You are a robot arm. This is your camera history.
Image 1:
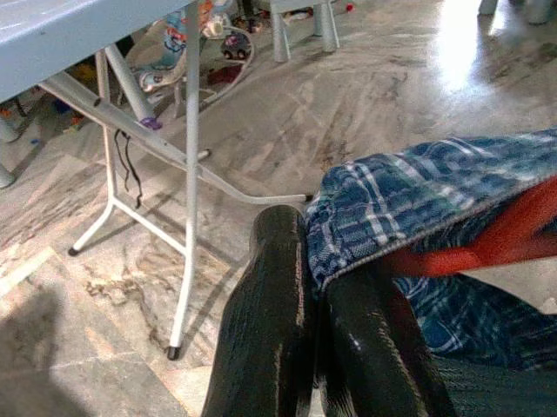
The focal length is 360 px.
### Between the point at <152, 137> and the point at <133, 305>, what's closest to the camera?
The point at <152, 137>.

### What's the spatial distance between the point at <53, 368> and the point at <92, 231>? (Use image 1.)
0.402 metres.

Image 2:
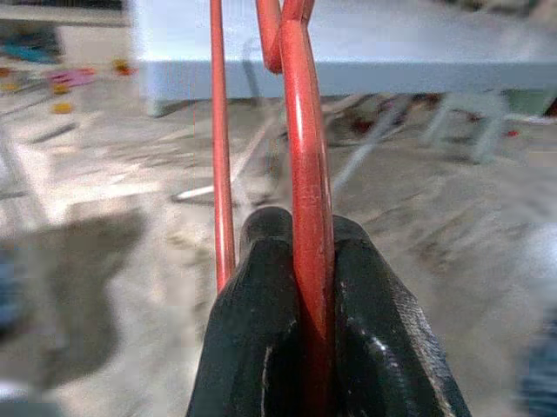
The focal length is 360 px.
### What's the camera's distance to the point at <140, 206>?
1.212 metres.

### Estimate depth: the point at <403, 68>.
0.461 metres.

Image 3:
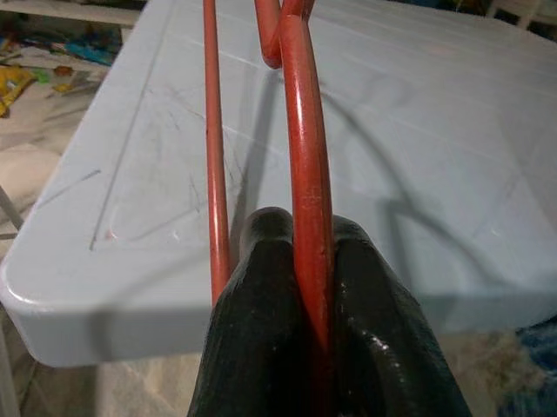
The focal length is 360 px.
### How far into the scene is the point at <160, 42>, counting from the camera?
0.354 metres.

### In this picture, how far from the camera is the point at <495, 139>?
0.310 metres.

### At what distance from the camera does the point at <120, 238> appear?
0.158 metres.

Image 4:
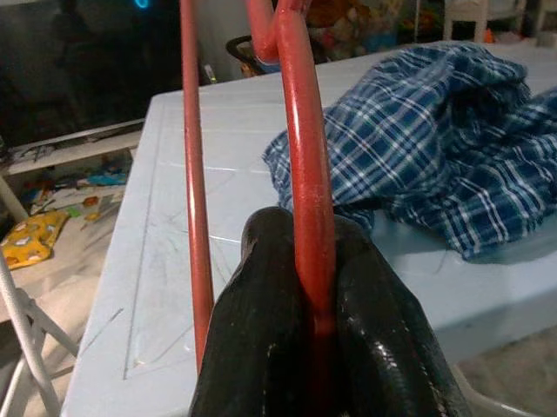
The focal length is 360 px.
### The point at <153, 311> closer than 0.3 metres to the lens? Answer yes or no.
Yes.

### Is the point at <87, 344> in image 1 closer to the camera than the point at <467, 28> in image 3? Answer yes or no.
No.

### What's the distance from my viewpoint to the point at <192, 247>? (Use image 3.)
0.161 metres.

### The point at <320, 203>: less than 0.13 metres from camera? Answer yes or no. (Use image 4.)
Yes.

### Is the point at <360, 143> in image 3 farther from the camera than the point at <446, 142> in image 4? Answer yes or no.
Yes.

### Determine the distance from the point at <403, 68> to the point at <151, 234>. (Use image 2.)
0.915 metres.

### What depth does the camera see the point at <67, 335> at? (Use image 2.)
0.855 metres.

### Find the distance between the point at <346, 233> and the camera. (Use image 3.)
0.077 metres.

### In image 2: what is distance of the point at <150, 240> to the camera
1.103 metres.

